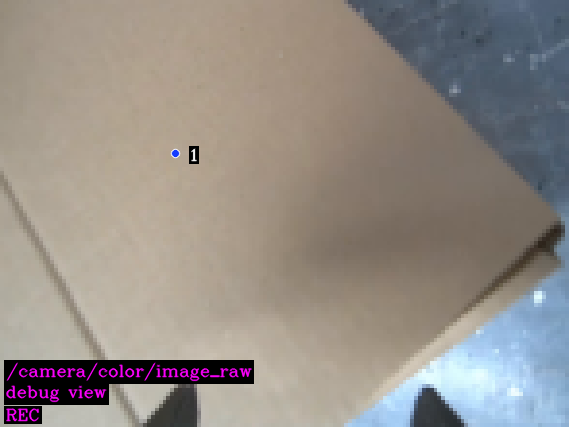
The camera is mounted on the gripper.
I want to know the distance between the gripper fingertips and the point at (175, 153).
about 10cm
